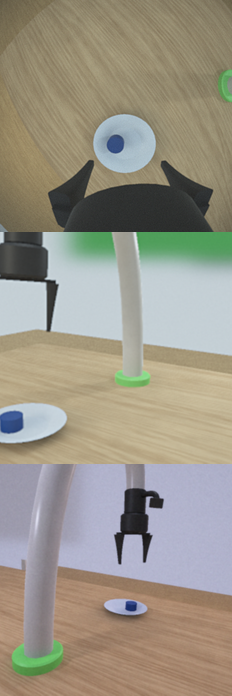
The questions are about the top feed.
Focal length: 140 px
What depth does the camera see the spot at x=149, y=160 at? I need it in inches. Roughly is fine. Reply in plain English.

Along the camera's viewing axis, the spot at x=149, y=160 is 12 in out.

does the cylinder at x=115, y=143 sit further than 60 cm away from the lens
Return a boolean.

False

